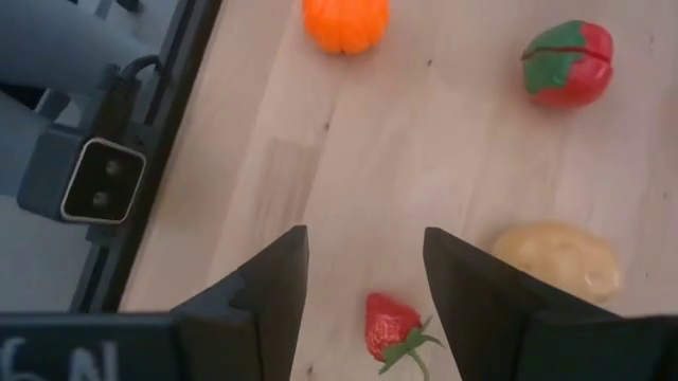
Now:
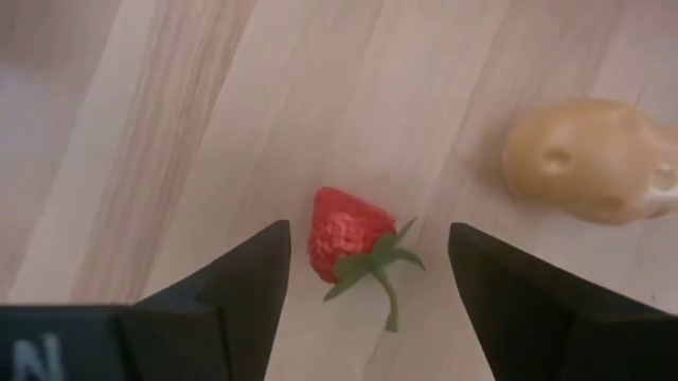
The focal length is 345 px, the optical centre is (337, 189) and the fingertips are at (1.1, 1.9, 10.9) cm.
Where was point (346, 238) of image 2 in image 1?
[388, 332]
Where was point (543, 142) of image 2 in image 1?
[516, 256]
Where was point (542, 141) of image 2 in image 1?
[516, 255]
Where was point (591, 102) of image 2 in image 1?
[547, 224]
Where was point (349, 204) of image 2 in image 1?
[388, 307]
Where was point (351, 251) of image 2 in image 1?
[391, 341]
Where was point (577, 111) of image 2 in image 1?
[537, 232]
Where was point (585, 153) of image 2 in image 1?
[544, 263]
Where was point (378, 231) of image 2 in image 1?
[409, 325]
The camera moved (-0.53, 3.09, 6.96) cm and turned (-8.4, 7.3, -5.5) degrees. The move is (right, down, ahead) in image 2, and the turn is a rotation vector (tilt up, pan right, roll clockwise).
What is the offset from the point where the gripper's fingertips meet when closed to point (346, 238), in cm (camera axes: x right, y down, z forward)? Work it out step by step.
In image 1: (388, 332)
Lens distortion: small
Corrected for the turn = (388, 332) rotated by (8.4, -7.3, 5.5) degrees = (332, 277)
Shift in y = 277 - 238 = 39 px
Pixels from centre = 277 - 189 = 88 px
Depth = (focal length · move down - pixels from centre · move ahead) / shift = (345 · 3.09 - 88 · 6.96) / 39 = (1066.05 - 612.48) / 39 = 453.57 / 39 = 11.6 cm
Right of the camera = (x - centre x) · depth / focal length = (346 - 337) · 11.6 / 345 = 0.3 cm
Down from the camera = (y - centre y) · depth / focal length = (238 - 189) · 11.6 / 345 = 1.6 cm
Offset = (right, down, depth) - fingertips = (0.3, 1.6, 11.6) - (1.1, 1.9, 10.9) = (-0.8, -0.3, 0.7) cm
Between the fingers? maybe
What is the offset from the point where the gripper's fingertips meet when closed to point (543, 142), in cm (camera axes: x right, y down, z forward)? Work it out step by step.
In image 1: (516, 256)
Lens distortion: small
Corrected for the turn = (516, 256) rotated by (8.4, -7.3, 5.5) degrees = (456, 216)
Shift in x = 456 - 543 = -87 px
Pixels from centre = 456 - 337 = 119 px
Depth = (focal length · move right - pixels from centre · move ahead) / shift = (345 · (-0.53) - 119 · 6.96) / (-87) = (-182.85 - 828.24) / (-87) = -1011.09 / (-87) = 11.6 cm
Right of the camera = (x - centre x) · depth / focal length = (543 - 337) · 11.6 / 345 = 6.9 cm
Down from the camera = (y - centre y) · depth / focal length = (142 - 189) · 11.6 / 345 = -1.6 cm
Offset = (right, down, depth) - fingertips = (6.9, -1.6, 11.6) - (1.1, 1.9, 10.9) = (5.8, -3.5, 0.7) cm
Between the fingers? no
